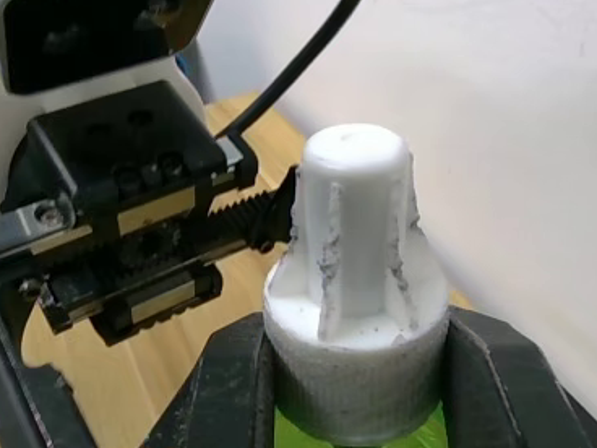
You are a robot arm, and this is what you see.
**Question:** what is distance of the capped green bottle at (359, 409) to the camera
Measure in inches. A rough figure will do.
**Answer:** 3

**Question:** What is the depth value of pixel (283, 364) (inches)? A rough figure will do.
**Answer:** 3

**Question:** For this image, determine the depth of pixel (34, 421). Measure in inches. A rough figure will do.
**Answer:** 4

